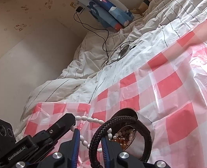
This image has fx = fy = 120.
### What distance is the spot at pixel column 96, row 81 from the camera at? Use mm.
698 mm.

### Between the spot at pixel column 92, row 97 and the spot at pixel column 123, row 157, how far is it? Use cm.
49.6 cm.

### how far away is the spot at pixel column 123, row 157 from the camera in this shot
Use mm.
71 mm.

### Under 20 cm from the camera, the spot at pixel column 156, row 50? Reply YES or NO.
NO.

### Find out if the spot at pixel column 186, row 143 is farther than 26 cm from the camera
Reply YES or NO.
NO.

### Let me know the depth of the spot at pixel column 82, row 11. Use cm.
98.9 cm.

